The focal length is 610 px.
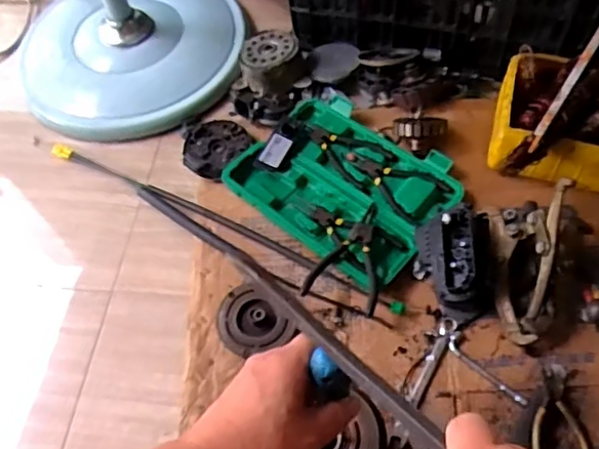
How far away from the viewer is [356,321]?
2.615ft

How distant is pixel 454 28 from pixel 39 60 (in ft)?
2.414

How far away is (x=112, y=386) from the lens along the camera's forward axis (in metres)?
0.790

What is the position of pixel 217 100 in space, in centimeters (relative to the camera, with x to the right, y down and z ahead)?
(-13.8, -21.0, 104.2)

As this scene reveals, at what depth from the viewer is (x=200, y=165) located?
0.948m

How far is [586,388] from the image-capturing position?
2.366 ft

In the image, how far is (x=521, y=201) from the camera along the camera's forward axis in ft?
2.779

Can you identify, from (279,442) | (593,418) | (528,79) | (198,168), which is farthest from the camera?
(198,168)

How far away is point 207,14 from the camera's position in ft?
3.709

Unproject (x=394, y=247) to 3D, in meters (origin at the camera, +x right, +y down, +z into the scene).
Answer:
(0.130, 0.032, 0.829)

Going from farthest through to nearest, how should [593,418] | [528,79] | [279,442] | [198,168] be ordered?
[198,168] > [528,79] > [593,418] > [279,442]

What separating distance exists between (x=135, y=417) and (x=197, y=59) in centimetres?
62.5

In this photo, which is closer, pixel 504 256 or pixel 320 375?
pixel 320 375

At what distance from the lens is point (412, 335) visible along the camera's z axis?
779mm

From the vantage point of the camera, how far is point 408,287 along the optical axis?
80.6cm

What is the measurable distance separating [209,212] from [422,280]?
33.2 cm

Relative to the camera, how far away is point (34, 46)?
1.140 m

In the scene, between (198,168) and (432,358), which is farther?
(198,168)

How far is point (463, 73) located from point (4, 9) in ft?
3.210

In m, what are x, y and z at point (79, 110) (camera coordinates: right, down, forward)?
(-0.386, -0.201, 1.094)

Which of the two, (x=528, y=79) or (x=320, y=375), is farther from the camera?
(x=528, y=79)

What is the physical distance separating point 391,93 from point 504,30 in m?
0.197

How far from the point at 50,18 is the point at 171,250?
58.4 cm
